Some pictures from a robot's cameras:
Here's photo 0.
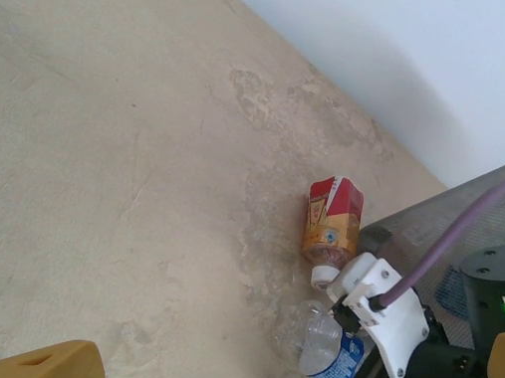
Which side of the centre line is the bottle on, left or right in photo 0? right
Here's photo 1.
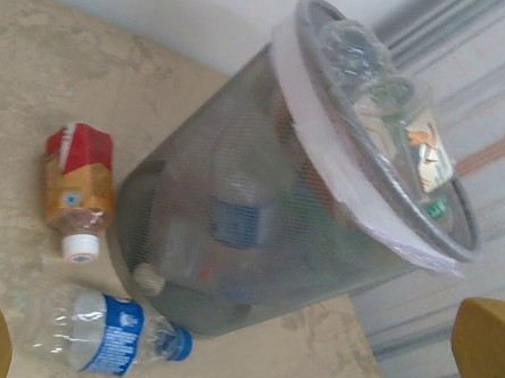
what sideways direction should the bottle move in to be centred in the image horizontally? right
